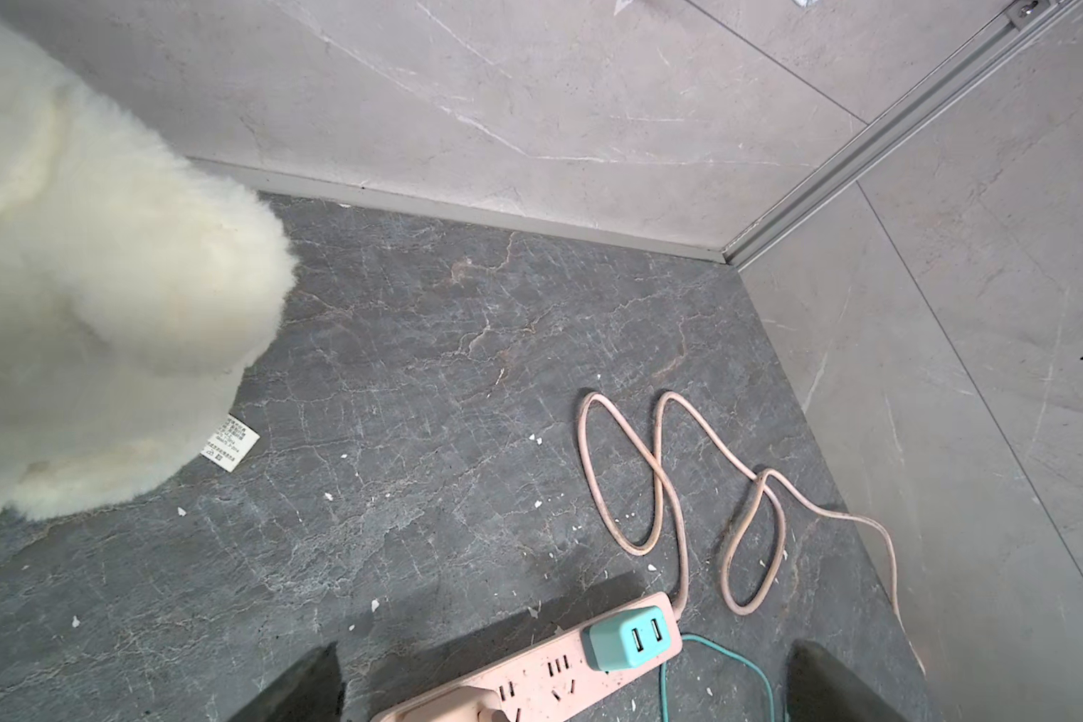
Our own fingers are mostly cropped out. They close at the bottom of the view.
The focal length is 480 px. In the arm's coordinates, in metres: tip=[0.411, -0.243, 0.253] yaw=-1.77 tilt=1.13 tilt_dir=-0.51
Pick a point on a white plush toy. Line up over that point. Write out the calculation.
White plush toy: pixel (28, 294)
Spot straight below the gripper: (336, 713)
Gap right in the picture ≈ -0.123 m
Gap up in the picture ≈ 0.076 m
Picture right, in the arm's axes = (cos(yaw), sin(yaw)) = (cos(-1.77), sin(-1.77)) = (-0.198, -0.980)
Picture up, in the arm's axes = (-sin(yaw), cos(yaw)) = (0.980, -0.198)
Move = gap right × picture right + gap up × picture up = -0.123 × (-0.198, -0.980) + 0.076 × (0.980, -0.198) = (0.099, 0.105) m
Goal = tip + move = (0.411, -0.243) + (0.099, 0.105) = (0.510, -0.138) m
Length of the move = √(0.099² + 0.105²) = 0.144 m
Already lined up (within 0.02 m)? 0.144 ≥ 0.02, so no
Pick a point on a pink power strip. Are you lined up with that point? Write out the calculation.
Pink power strip: pixel (524, 703)
Spot straight below the gripper: (336, 713)
Gap right in the picture ≈ 0.101 m
Gap up in the picture ≈ 0.005 m
Picture right, in the arm's axes = (cos(yaw), sin(yaw)) = (cos(-1.77), sin(-1.77)) = (-0.198, -0.980)
Picture up, in the arm's axes = (-sin(yaw), cos(yaw)) = (0.980, -0.198)
Move = gap right × picture right + gap up × picture up = 0.101 × (-0.198, -0.980) + 0.005 × (0.980, -0.198) = (-0.015, -0.100) m
Goal = tip + move = (0.411, -0.243) + (-0.015, -0.100) = (0.396, -0.343) m
Length of the move = √((-0.015)² + (-0.100)²) = 0.101 m
Lined up (within 0.02 m)? 0.101 ≥ 0.02, so no
